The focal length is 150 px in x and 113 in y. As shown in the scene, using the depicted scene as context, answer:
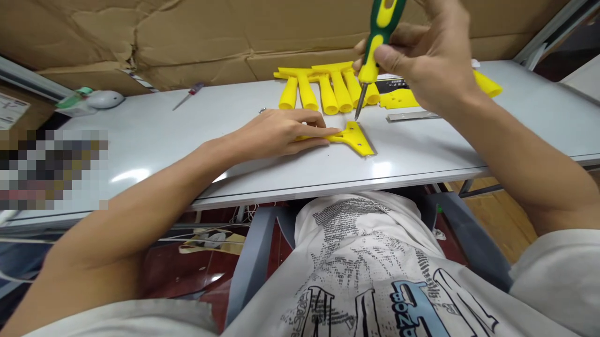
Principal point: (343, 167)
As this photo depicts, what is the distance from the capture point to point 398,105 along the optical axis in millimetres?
289

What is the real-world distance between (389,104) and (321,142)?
0.573 feet

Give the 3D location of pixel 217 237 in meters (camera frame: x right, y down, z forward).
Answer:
(-0.652, 0.484, 0.780)

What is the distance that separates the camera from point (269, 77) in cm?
37.0

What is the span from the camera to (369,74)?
0.176 metres

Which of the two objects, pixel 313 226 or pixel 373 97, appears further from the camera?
pixel 313 226

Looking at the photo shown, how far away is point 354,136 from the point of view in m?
0.249

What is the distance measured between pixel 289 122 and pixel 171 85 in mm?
452

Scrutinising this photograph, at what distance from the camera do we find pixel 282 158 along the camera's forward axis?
0.245 meters

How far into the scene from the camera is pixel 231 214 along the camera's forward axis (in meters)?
1.008

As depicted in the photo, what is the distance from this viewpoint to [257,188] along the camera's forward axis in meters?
0.227

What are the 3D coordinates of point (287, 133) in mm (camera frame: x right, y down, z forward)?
(-67, -53, 181)

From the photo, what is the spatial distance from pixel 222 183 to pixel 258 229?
22.3 cm

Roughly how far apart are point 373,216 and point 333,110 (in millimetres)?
314

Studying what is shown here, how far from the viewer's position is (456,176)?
8.83 inches

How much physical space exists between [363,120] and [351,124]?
0.031 metres

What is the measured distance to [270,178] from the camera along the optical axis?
229mm

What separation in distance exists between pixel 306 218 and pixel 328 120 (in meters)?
0.339

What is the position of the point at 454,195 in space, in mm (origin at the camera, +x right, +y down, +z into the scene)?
(298, 103, 406)
